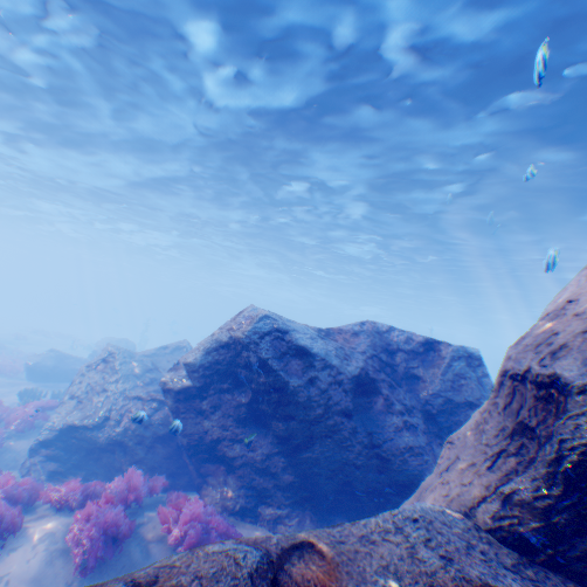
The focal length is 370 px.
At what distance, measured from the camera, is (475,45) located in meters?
9.45

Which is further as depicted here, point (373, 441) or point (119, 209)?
point (119, 209)

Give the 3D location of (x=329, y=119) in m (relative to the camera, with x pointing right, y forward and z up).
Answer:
(1.20, 13.32, 6.12)

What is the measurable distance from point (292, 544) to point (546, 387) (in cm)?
262

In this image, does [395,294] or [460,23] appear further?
[395,294]

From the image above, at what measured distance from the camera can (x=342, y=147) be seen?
15.0 metres

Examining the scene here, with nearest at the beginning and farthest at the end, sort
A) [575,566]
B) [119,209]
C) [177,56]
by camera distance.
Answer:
[575,566] < [177,56] < [119,209]

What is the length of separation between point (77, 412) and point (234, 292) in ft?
219

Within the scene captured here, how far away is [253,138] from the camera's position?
50.5 feet

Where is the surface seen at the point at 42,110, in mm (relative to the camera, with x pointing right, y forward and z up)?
(-11415, 16068, 8312)

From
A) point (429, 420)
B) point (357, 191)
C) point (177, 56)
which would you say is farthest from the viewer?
point (357, 191)

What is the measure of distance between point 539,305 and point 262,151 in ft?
100

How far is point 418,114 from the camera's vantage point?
12273mm

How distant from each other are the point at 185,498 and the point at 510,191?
16.3 meters

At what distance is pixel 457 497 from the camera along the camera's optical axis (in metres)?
3.88

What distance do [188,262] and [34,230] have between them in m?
22.4

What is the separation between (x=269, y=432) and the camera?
23.3 ft

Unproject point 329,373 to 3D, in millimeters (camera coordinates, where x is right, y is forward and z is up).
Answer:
(590, 6579, -1390)

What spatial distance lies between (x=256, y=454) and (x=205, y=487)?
5.90 feet

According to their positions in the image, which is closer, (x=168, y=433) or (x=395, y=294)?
(x=168, y=433)

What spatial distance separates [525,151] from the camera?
43.6 feet

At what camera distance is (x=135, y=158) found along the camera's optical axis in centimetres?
1943

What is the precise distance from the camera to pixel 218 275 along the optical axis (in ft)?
185
